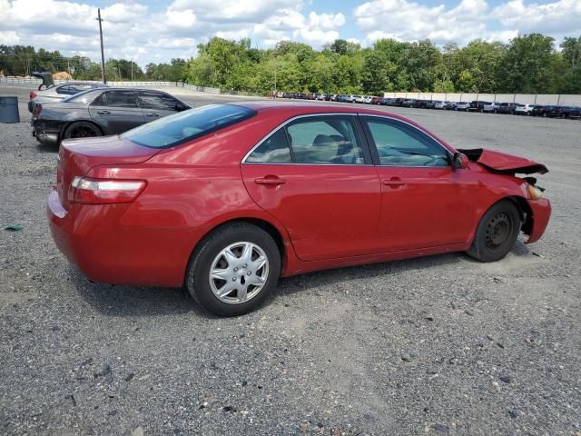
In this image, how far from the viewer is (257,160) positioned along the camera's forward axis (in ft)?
11.7

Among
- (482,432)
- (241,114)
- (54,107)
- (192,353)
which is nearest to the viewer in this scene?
(482,432)

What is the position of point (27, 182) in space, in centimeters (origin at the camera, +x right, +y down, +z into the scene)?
(-440, -60, 807)

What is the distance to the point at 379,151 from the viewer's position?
165 inches

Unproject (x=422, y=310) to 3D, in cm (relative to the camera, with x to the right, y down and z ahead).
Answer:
(107, 75, 392)

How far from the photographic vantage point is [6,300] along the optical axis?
3.74 metres

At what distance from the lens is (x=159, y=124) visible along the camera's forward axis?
13.9 feet

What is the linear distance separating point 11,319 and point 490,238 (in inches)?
171

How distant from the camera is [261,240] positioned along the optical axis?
3564mm

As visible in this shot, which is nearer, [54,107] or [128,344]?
[128,344]

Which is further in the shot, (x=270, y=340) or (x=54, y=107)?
(x=54, y=107)

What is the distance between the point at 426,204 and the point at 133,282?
2.56m

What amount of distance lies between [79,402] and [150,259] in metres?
0.99

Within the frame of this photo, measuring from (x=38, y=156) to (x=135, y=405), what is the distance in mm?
9676

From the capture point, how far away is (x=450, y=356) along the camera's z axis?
3250 millimetres

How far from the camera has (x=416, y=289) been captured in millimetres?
4332

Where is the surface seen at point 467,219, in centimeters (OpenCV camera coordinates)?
(171, 1, 466)

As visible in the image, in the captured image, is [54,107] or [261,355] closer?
[261,355]

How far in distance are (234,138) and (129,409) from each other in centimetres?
192

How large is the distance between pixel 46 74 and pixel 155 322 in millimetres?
32794

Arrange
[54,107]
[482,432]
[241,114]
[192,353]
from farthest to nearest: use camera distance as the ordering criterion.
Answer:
[54,107] > [241,114] > [192,353] > [482,432]

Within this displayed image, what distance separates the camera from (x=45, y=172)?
354 inches

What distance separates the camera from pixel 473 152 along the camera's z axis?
5203mm
